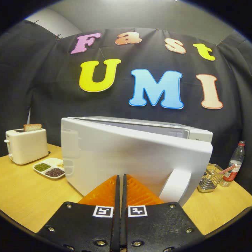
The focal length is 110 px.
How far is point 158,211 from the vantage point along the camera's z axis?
59mm

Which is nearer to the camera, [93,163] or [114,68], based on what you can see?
[93,163]

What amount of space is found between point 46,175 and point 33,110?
2.504 feet

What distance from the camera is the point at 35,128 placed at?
0.427 metres

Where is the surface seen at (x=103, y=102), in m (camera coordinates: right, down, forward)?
(-0.143, -0.174, 0.722)

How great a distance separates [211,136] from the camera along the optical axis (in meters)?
0.222

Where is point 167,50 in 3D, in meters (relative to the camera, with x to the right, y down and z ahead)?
(0.328, -0.678, 0.661)

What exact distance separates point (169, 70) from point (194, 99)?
0.916 feet

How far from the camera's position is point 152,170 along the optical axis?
5.02 inches

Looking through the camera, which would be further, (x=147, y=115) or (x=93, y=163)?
(x=147, y=115)

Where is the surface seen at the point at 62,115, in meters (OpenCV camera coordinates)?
(-0.462, -0.097, 0.745)

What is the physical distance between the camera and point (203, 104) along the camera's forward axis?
0.583 metres

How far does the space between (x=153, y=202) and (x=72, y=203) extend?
0.227ft

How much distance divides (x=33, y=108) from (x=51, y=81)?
0.302 m

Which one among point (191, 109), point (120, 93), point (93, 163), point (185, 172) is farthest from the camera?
point (120, 93)

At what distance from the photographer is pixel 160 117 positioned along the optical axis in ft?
2.155

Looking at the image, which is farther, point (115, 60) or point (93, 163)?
point (115, 60)

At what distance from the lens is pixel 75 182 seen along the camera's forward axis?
24.2cm

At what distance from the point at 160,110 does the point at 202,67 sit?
55.9cm

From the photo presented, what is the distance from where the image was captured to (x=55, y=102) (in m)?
0.745

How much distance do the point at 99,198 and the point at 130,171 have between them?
67 millimetres

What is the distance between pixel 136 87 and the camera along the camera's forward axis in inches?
27.16

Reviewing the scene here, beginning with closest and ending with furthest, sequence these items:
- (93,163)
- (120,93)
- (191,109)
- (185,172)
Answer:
(185,172), (93,163), (191,109), (120,93)
